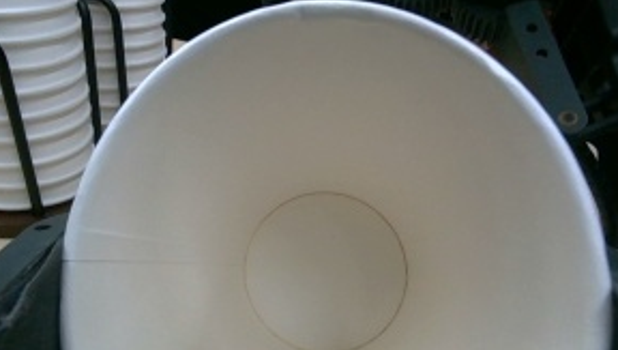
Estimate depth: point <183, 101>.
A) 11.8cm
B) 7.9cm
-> B
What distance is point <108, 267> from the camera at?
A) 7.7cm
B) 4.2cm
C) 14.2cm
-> A
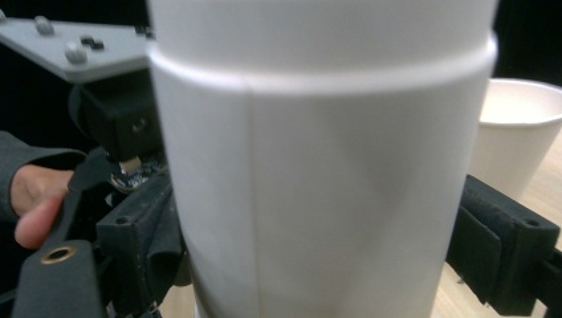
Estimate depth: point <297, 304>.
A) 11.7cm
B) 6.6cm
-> B
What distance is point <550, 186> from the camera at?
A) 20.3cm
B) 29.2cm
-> B
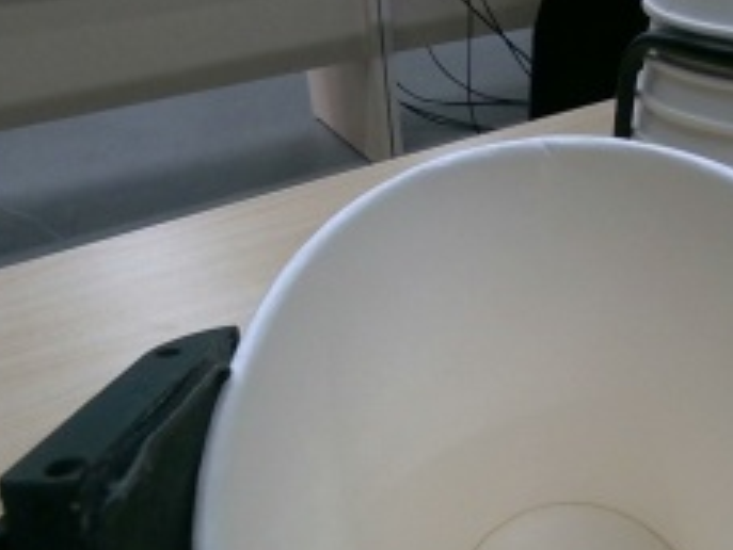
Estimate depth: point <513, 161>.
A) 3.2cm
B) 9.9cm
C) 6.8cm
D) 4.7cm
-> B
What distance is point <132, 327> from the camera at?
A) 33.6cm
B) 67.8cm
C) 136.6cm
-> A
